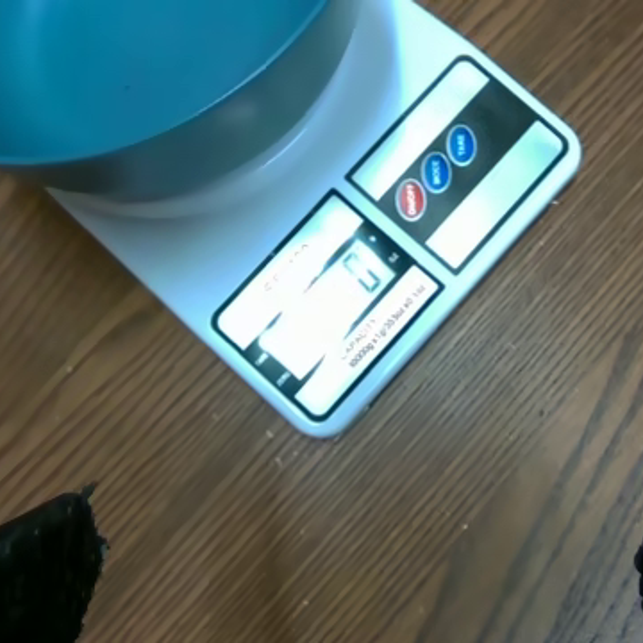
Prompt: How far must the arm move sideways so the gripper is aligned with the scale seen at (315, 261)? Measure in cm. Use a full sentence.
Response: Laterally, the scale lies away from the gripper tips by 2.4 centimetres to the left.

Prompt: I'd like the distance from the camera to the scale. Measure in cm. Use a full sentence.
Response: From the lens, the scale is about 21.2 centimetres away.

